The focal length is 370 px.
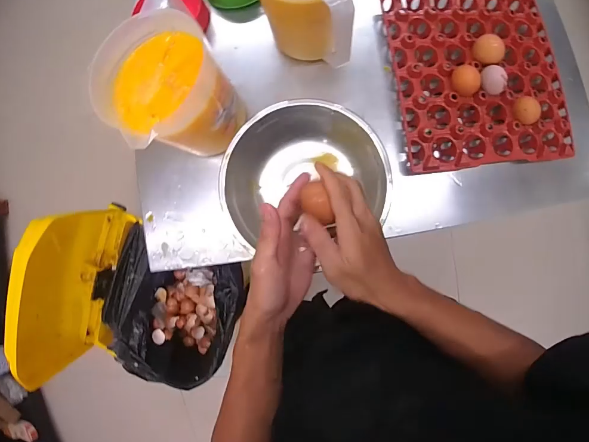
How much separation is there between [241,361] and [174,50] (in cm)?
34.2

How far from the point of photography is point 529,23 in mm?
446

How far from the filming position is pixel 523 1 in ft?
1.483

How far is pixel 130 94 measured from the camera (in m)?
0.363

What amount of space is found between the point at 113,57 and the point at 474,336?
0.490 metres

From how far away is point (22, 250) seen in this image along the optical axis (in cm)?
50.0

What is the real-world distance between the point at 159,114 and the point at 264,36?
0.937 feet

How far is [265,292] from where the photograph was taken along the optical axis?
1.083ft

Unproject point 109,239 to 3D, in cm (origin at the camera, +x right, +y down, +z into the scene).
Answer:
(-47.4, 5.2, 85.6)

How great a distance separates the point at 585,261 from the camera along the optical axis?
1162 millimetres

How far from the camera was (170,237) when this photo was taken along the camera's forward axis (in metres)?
0.548

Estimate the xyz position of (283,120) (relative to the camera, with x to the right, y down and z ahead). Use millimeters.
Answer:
(-15, -135, 485)

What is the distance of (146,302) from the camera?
0.948 m

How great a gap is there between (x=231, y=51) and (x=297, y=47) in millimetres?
118

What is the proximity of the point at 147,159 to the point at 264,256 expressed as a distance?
12.95 inches

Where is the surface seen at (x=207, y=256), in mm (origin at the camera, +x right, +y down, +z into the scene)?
(-131, 54, 543)

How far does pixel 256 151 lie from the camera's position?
19.12 inches
